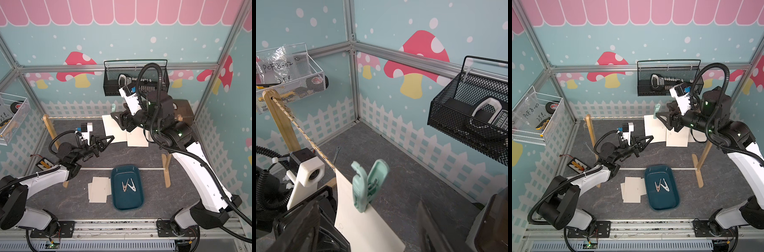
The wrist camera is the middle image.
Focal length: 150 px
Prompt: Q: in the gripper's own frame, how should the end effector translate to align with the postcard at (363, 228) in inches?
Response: 0.1 in left / 3.2 in down

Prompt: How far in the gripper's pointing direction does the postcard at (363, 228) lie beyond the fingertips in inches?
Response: 1.5 in

